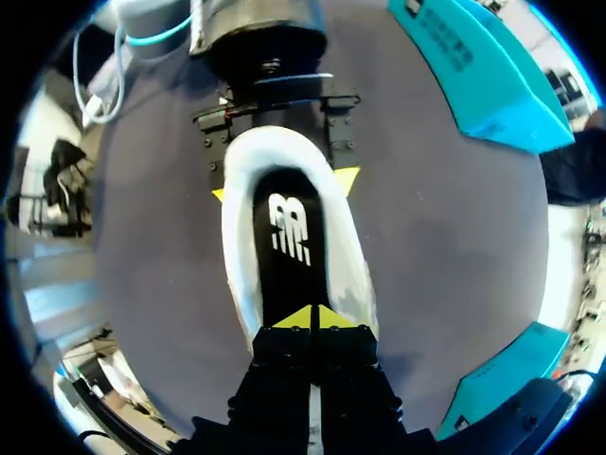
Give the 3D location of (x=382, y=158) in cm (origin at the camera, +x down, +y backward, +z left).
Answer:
(-8.2, -20.1, -7.3)

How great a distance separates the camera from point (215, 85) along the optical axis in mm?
193

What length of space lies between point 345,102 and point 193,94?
229 millimetres

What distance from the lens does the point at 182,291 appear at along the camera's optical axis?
19.6 centimetres

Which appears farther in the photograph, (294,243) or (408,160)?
(408,160)

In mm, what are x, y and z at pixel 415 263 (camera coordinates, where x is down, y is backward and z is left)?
(35, -205, -112)

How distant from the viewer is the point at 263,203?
0.157m

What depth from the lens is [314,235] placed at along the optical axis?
6.24 inches

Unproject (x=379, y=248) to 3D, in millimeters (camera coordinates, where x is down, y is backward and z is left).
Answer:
(17, -203, -66)

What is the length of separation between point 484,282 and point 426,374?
6.46 inches

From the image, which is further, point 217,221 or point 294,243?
point 217,221

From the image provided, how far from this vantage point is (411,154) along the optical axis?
20.2cm

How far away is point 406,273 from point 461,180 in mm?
145

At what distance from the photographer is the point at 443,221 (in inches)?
8.08

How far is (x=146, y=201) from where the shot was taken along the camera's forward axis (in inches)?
7.57

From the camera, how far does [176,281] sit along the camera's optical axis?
196mm

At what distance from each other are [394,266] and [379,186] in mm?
89

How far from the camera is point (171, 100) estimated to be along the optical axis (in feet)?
0.625

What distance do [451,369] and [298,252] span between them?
318mm

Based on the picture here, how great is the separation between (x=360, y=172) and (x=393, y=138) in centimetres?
6.3
